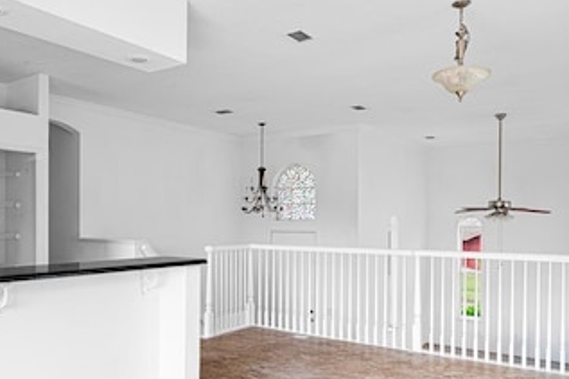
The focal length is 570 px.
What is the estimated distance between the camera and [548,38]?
15.5 feet

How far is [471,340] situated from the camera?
11299mm

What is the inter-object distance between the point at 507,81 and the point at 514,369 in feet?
9.28

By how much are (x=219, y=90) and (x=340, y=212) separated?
3349 millimetres

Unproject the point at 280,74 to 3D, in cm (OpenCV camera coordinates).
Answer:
(-6, -112, 564)

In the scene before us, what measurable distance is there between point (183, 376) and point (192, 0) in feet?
8.03

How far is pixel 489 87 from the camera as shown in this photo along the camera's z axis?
248 inches

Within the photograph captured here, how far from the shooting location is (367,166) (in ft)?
28.9

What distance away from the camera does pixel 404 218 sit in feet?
33.6

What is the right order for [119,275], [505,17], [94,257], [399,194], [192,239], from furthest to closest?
[399,194] > [192,239] > [94,257] > [505,17] > [119,275]

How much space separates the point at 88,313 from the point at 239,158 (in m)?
6.51

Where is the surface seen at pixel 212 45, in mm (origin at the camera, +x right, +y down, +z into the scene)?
(-609, -1173, 4665)

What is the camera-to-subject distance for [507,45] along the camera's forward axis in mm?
4861

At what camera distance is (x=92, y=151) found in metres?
6.79

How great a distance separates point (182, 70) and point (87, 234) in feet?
8.29

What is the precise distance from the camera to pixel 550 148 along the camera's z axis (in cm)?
1043

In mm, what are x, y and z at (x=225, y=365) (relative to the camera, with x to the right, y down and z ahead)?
(-526, 1523, 4808)

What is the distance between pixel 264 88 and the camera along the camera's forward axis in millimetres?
6189

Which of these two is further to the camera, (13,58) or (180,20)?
(13,58)

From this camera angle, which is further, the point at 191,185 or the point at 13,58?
the point at 191,185

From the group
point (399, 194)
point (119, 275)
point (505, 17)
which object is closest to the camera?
point (119, 275)

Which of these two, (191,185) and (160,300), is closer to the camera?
(160,300)

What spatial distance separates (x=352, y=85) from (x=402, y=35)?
5.33 ft
